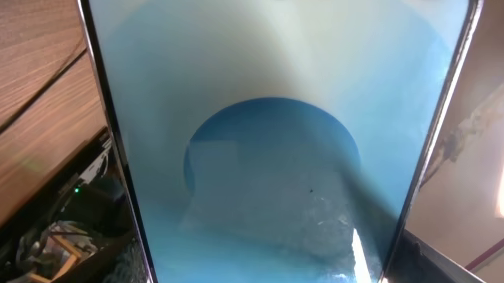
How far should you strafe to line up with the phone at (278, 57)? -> 3 millimeters right, roughly.
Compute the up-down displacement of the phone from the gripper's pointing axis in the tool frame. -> 56 millimeters up relative to the gripper axis.
